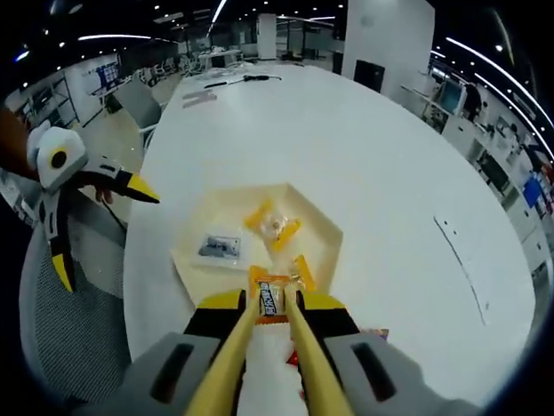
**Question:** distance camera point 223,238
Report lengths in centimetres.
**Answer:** About 23.7 cm.

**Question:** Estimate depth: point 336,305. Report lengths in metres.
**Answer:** About 0.083 m.

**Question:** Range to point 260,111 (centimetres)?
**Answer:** About 53.8 cm.

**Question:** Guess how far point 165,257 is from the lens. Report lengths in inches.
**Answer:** About 9.2 in.

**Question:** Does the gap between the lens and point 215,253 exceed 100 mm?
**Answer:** Yes.

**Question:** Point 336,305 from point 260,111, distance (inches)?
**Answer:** About 23.0 in.

